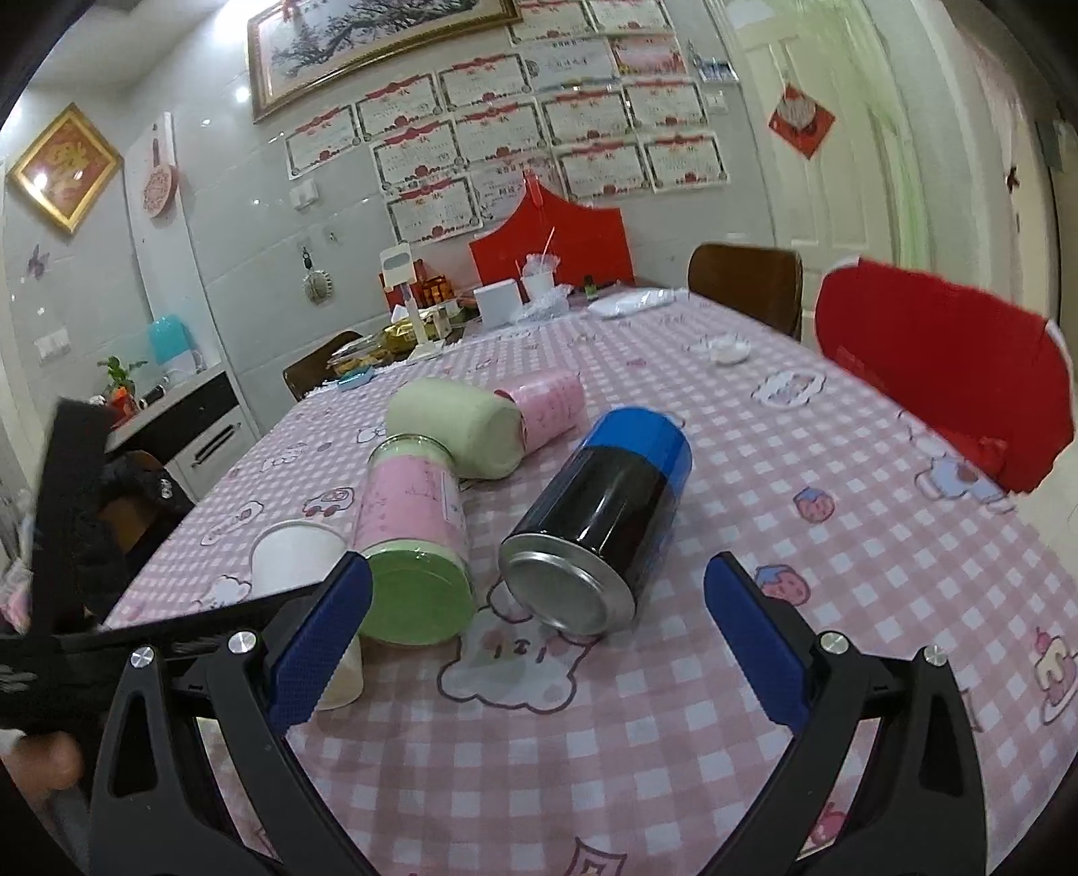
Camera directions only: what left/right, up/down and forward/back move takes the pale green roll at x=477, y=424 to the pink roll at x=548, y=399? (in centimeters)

5.0 to the right, then 2.0 up, then 3.9 forward

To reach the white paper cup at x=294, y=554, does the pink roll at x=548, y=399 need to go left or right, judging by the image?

left

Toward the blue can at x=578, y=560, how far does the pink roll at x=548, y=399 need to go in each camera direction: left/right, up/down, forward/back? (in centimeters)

0.6 to the right, then 7.6 down, then 17.6 back

